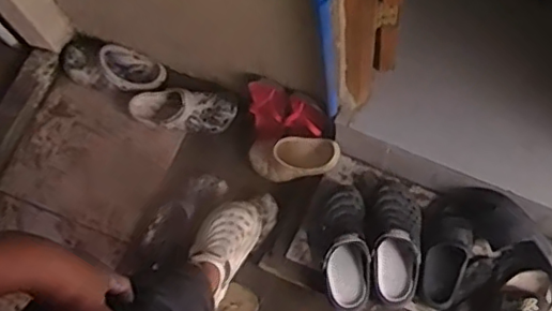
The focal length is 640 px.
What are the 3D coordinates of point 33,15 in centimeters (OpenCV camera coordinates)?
(-58.0, -33.7, 165.6)

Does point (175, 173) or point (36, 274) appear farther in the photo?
point (175, 173)

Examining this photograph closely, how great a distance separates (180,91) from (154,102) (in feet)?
0.23

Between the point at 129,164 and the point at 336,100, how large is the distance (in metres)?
0.62

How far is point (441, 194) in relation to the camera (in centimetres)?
147.9

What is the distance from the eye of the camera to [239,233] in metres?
1.49

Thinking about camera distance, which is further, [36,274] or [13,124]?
[13,124]

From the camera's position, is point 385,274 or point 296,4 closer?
point 296,4

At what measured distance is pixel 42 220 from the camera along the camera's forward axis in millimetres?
1647

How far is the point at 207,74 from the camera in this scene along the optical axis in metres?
1.66

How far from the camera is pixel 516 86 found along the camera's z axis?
1632mm

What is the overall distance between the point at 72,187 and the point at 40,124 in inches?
7.01

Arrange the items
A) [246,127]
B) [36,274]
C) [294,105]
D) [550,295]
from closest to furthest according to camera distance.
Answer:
[36,274] < [550,295] < [294,105] < [246,127]

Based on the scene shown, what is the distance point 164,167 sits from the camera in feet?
5.70

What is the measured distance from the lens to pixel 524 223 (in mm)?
1358

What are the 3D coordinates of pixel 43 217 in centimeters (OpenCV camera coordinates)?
(-56.7, 15.3, 165.9)

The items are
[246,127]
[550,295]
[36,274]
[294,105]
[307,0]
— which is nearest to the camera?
[36,274]

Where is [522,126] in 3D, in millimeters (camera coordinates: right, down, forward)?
(648, -79, 1622)

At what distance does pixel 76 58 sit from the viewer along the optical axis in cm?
173.9

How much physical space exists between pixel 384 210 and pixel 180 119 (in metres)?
0.58

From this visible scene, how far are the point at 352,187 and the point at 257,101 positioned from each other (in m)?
0.31

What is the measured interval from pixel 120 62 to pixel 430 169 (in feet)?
2.78

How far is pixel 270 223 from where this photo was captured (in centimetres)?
159.3
